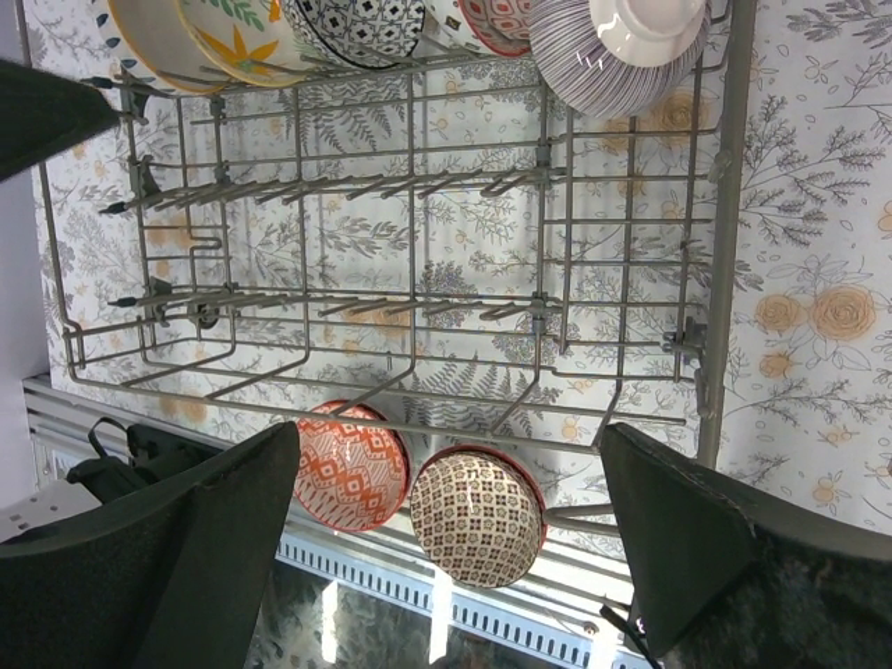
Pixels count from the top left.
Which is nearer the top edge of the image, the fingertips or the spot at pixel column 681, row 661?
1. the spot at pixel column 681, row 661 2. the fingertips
2

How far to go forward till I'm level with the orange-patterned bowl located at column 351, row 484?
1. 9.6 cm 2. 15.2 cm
2

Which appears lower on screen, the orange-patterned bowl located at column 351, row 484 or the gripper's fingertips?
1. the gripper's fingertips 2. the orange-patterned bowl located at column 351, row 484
2

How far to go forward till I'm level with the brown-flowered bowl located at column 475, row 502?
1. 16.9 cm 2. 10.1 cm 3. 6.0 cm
2

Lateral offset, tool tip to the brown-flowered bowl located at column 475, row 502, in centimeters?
right by 2.0 cm

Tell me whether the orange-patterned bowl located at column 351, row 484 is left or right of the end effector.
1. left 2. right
1

